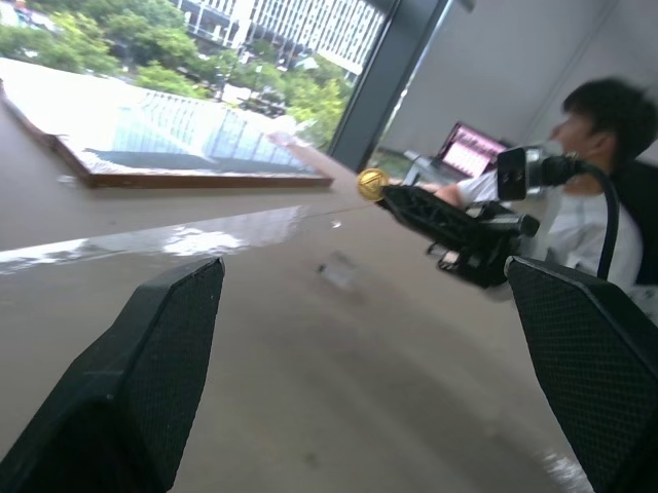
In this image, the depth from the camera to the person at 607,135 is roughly 0.931 m.
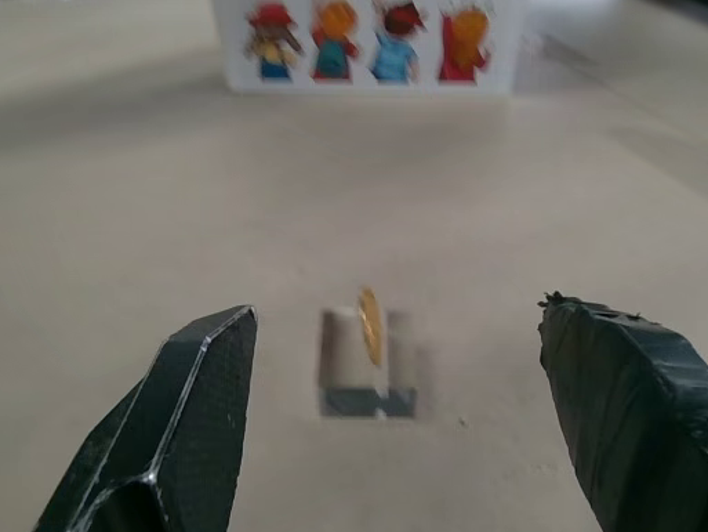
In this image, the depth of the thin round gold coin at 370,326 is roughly 0.173 m.
